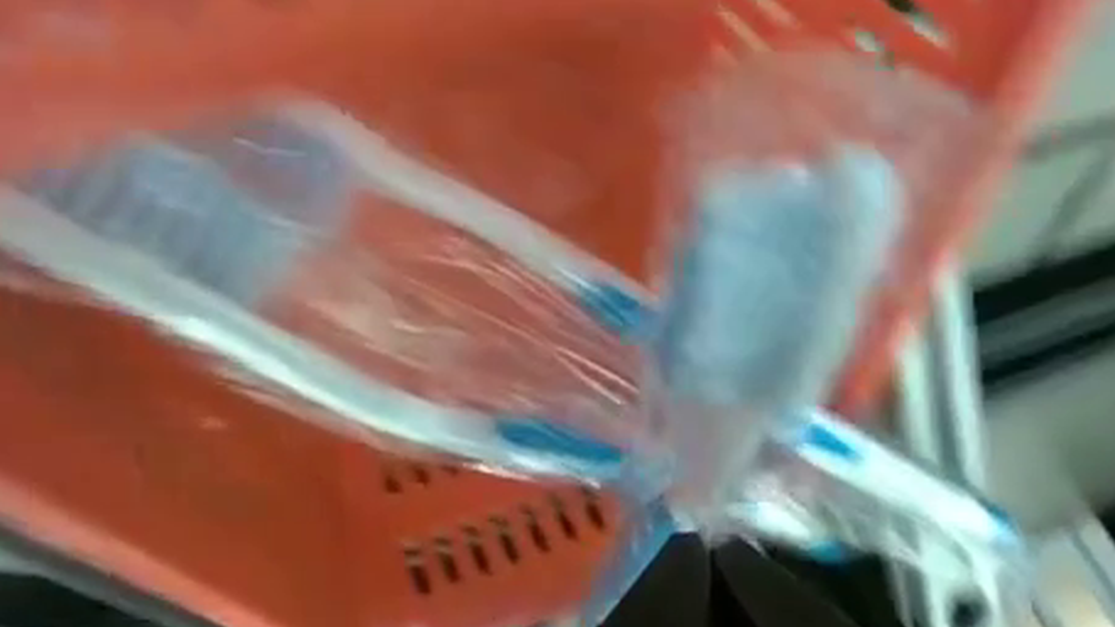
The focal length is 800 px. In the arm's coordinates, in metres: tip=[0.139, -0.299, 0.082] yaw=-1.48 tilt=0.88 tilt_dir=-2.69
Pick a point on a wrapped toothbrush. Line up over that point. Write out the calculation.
Wrapped toothbrush: pixel (574, 378)
Going straight down, the gripper lands at: (642, 438)
Gap right in the image ≈ -0.006 m
Gap up in the image ≈ 0.002 m
Image right, in the arm's axes = (cos(yaw), sin(yaw)) = (cos(-1.48), sin(-1.48)) = (0.091, -0.996)
Image up, in the arm's axes = (-sin(yaw), cos(yaw)) = (0.996, 0.091)
Move = gap right × image right + gap up × image up = -0.006 × (0.091, -0.996) + 0.002 × (0.996, 0.091) = (0.001, 0.006) m
New position = tip + move = (0.139, -0.299) + (0.001, 0.006) = (0.140, -0.293) m
Distance to move = √(0.001² + 0.006²) = 0.006 m
Lined up before the move (within 0.02 m)? 0.006 < 0.02, so yes
